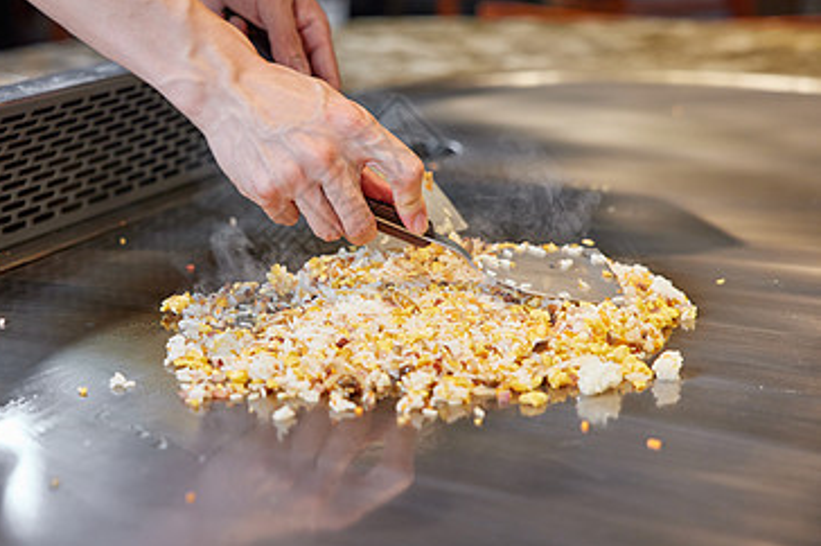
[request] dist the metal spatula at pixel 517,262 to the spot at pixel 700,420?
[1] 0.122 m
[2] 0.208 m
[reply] [2] 0.208 m
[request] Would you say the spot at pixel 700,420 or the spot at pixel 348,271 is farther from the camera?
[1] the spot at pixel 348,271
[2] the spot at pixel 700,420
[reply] [1] the spot at pixel 348,271
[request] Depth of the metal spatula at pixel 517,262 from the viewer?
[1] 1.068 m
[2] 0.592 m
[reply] [1] 1.068 m
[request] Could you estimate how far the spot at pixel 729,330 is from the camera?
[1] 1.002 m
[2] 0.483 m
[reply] [1] 1.002 m
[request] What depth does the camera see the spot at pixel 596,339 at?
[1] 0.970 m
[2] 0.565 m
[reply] [1] 0.970 m
